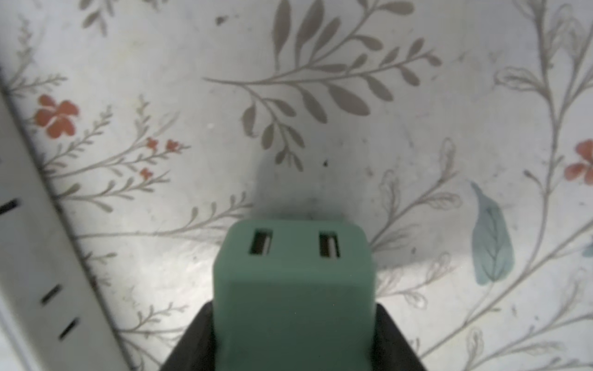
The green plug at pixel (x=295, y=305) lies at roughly 7.8 centimetres from the camera.
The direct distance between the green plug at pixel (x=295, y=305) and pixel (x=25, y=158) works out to 9.7 centimetres.
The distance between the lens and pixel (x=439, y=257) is 10.9 centimetres.
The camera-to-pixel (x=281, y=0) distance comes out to 8.3 centimetres.
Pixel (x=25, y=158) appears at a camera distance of 10.1 centimetres.
